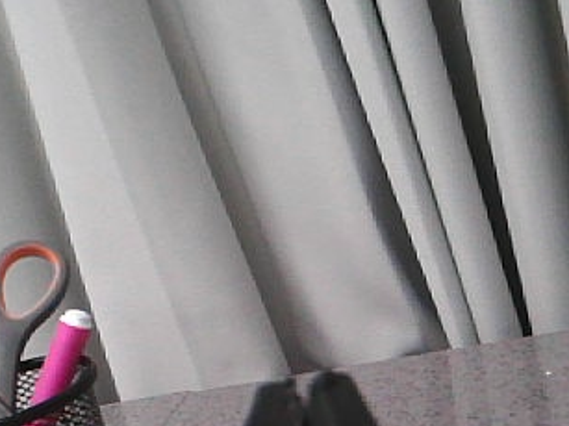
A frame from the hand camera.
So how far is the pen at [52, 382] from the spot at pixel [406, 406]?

21.0 centimetres

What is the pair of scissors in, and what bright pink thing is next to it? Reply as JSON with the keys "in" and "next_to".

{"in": "black mesh holder", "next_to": "pink marker-like object with a white end"}

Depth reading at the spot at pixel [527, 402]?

50.1 centimetres

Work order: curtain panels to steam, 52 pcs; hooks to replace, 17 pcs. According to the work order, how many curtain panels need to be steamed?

The work order lists 52 curtain panels to steam.

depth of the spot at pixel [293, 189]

64.7 centimetres

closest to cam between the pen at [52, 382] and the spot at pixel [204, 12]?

the pen at [52, 382]

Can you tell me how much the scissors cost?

No, I can't tell what the scissors cost from a photo.

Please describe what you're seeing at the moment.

I see a tilted view of long grey curtains behind a speckled stone-like surface, with a black mesh holder at the lower left containing scissors and a pink marker-like object, and the blurry dark tips of what looks like my gripper at the bottom.

